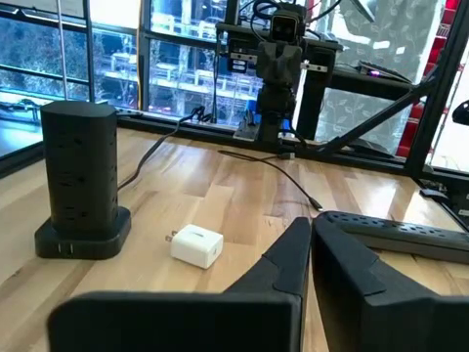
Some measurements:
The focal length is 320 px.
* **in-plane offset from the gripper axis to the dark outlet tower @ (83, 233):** Left: 8.9 in; down: 4.6 in.
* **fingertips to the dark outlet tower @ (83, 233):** 12.9 in.
